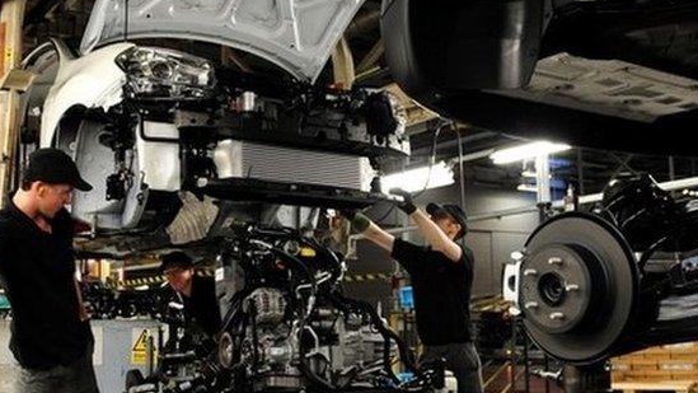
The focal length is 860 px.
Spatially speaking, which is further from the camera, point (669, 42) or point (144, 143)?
point (144, 143)

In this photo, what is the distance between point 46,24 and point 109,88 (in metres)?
4.00

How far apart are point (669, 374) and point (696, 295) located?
243 inches

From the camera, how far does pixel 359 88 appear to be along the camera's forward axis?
426cm

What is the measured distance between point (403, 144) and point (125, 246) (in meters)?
1.82

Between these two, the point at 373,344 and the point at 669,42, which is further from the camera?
the point at 373,344

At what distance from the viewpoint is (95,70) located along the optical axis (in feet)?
13.8

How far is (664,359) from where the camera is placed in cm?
838

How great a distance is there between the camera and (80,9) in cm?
739

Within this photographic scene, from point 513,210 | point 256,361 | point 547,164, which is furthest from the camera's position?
point 513,210

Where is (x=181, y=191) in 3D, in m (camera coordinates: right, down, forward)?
(-0.76, -0.02, 3.83)

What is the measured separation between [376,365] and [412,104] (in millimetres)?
2532

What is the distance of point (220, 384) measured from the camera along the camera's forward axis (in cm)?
375

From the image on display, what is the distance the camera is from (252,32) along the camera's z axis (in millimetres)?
4342

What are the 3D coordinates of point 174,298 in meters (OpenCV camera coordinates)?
(-1.15, 0.67, 5.54)

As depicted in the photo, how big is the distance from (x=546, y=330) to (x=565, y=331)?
84 mm

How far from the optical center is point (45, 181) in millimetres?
3423

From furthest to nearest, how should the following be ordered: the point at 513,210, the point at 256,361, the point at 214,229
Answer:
the point at 513,210 → the point at 214,229 → the point at 256,361

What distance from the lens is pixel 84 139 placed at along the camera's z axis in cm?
455

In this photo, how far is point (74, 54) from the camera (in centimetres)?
512

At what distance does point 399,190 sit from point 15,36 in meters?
2.47

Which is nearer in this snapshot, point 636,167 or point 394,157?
point 394,157

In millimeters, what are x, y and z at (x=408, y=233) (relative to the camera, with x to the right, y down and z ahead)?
(846, 536, 12485)
